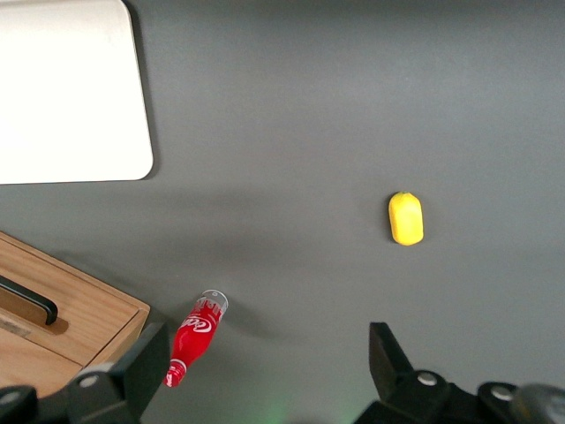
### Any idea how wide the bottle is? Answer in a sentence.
The real width of the bottle is roughly 0.052 m.

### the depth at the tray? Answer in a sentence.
The distance from the camera to the tray is 0.522 m.

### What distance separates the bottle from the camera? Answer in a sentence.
Seen from the camera, the bottle lies at a depth of 0.491 m.

